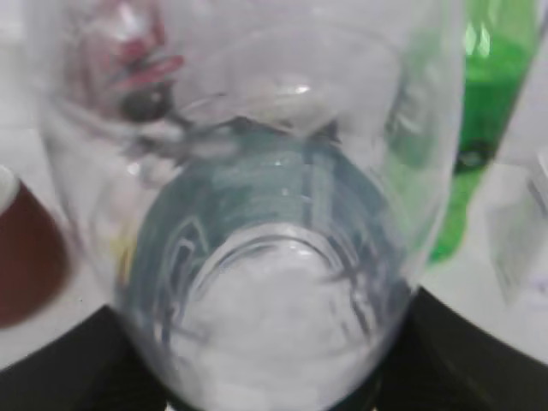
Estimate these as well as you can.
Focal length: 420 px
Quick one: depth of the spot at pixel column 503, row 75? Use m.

0.223

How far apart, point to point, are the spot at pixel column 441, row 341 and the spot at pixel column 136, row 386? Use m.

0.055

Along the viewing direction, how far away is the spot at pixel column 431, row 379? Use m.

0.067

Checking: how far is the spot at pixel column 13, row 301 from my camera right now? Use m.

0.292

